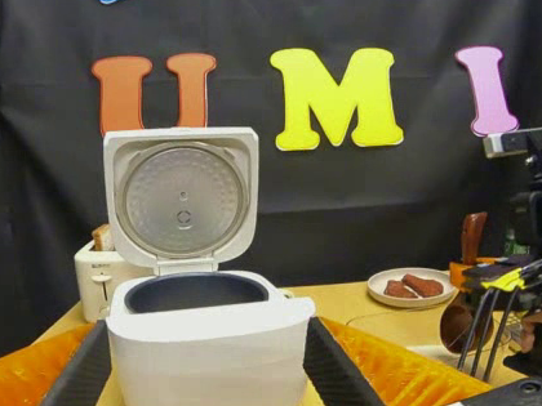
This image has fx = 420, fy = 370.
Operator: Find the distance between the surface at (205, 201) and the camera. Answer in mm.
Robot: 613
Operator: What's the distance between the surface at (204, 276) and the surface at (177, 221)? Answer in mm.
Robot: 107
Operator: Is the surface at (310, 175) more distant from the camera than 700 millimetres? (yes/no)
Robot: Yes
Operator: The surface at (346, 241) is how far from the camera? Answer in mm.
Robot: 1068
Operator: What's the distance from my viewpoint to the surface at (177, 221)? Answer in mm.
Robot: 606
Operator: When you look at this photo, can you tell me which of the two, the surface at (204, 276) or the surface at (239, 258), is positioned farther away from the camera that took it?
Robot: surface at (239, 258)
Operator: What's the camera's distance to the surface at (440, 116)? Answer in mm.
Robot: 1054
